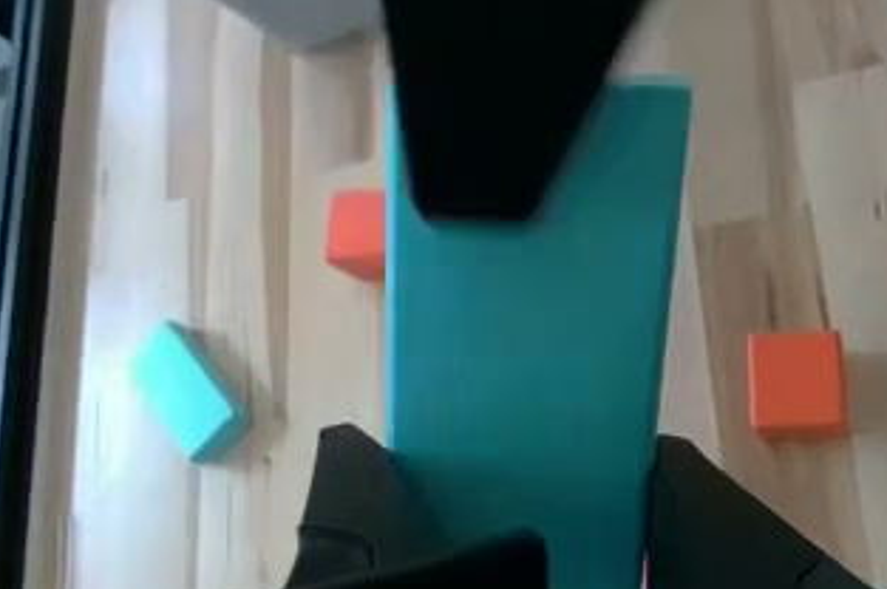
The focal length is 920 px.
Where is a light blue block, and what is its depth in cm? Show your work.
Location: (528, 307)
Edge pixels: (388, 327), (661, 356)
Size in the image = √((661 - 388)² + (356 - 327)²) = 275 px
Actual size ≈ 2.8 cm
Depth = focal length × actual size / size in the image = 920 × 2.8 / 275 = 9.4 cm
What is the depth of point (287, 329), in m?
0.399
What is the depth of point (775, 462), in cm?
31.6
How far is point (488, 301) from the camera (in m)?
0.091
